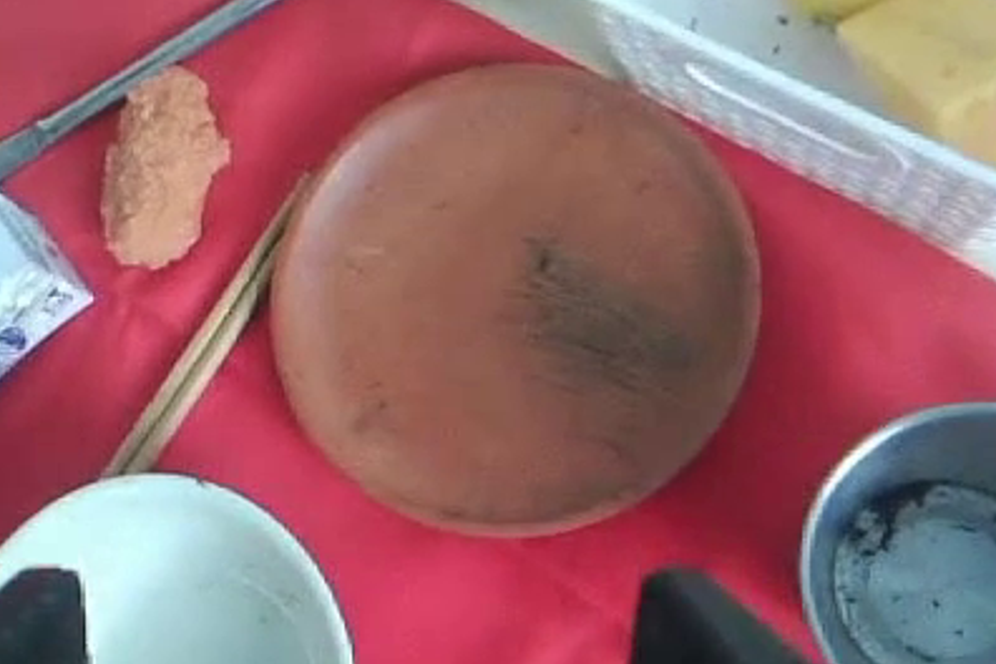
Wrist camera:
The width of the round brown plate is 0.145 m.
